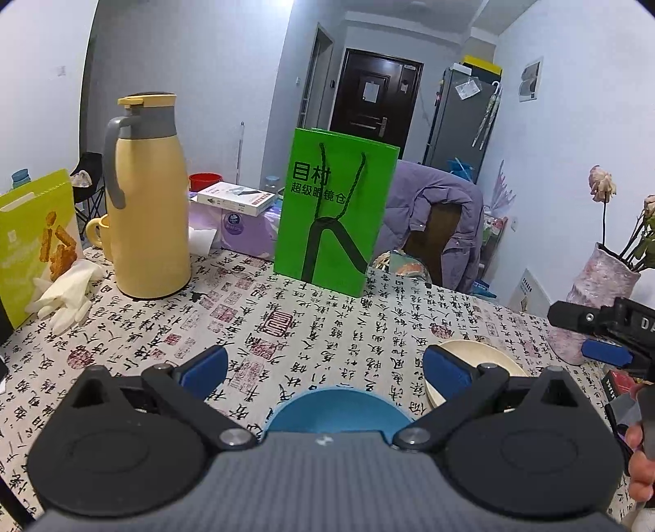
Across, is the green paper bag at (339,176) bigger than 6.8 cm? Yes or no? -> Yes.
